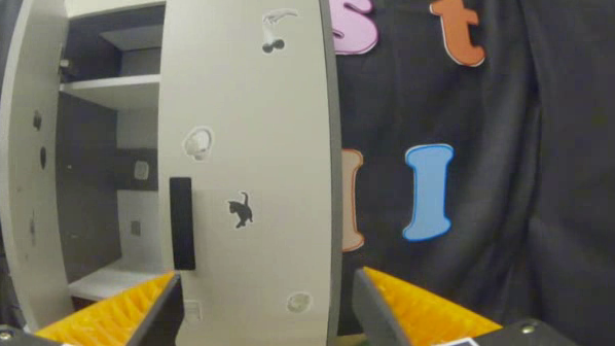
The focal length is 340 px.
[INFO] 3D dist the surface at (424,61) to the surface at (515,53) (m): 0.408
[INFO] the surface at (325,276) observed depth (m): 0.509
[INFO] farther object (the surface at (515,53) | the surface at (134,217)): surface at (515,53)
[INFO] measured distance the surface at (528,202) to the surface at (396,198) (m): 0.526
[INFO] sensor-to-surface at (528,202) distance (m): 0.982
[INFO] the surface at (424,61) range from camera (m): 0.920
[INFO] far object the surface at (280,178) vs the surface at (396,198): surface at (396,198)
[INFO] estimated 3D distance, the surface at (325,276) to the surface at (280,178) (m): 0.195
